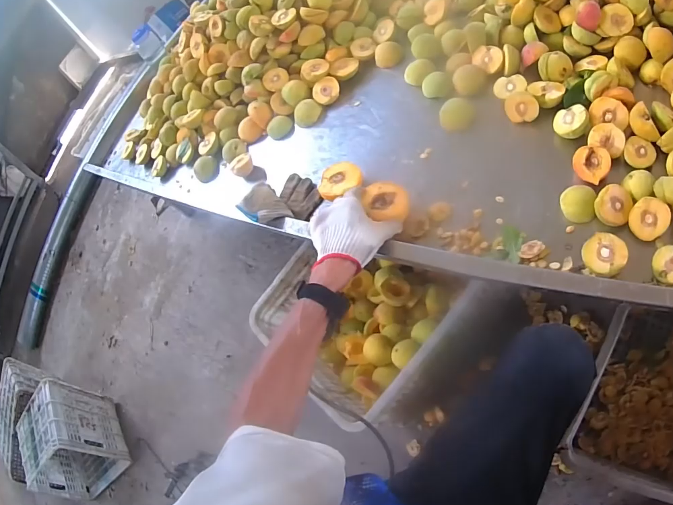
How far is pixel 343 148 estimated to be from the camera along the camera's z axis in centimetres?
79.8

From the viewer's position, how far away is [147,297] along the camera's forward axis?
1538 mm

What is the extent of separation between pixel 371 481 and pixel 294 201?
495mm

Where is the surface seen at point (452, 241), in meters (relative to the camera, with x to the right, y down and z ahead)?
(0.173, -0.016, 0.602)

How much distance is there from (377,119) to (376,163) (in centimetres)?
11.0

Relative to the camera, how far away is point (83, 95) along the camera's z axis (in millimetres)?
3374

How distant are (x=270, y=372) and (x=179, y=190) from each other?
26.86 inches

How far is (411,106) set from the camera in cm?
76.2

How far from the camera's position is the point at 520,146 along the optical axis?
24.27 inches

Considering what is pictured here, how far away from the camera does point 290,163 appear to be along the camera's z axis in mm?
855

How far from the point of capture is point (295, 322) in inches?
18.95

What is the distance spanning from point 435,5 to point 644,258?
27.48 inches

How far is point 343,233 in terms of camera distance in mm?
541

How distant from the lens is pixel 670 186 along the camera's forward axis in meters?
0.437

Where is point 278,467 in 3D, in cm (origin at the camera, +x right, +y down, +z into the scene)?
(-6.3, 18.4, 32.6)

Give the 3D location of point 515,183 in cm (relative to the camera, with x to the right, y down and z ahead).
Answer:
(27.8, -10.7, 59.8)
